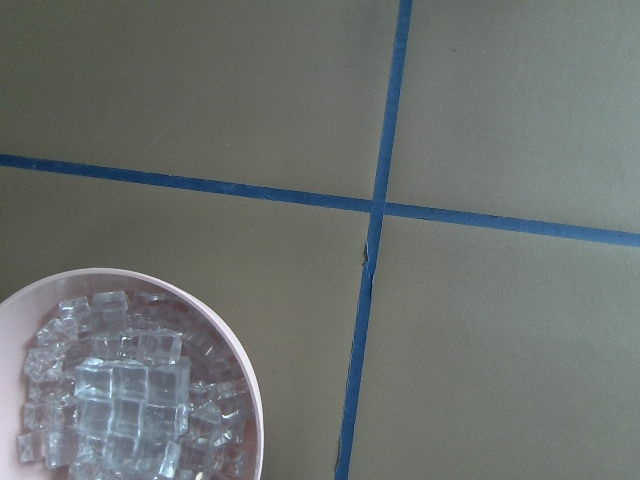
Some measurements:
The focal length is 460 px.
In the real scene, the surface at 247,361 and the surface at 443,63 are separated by 27.3 centimetres, point to point.
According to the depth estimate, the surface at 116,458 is 31.4 centimetres from the camera.
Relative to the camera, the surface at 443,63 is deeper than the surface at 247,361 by 7.8 centimetres.
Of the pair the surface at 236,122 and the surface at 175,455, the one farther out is the surface at 236,122.
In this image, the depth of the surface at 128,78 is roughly 38.9 centimetres.
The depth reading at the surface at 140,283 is 30.6 centimetres.
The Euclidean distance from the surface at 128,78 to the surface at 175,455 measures 29.9 centimetres.
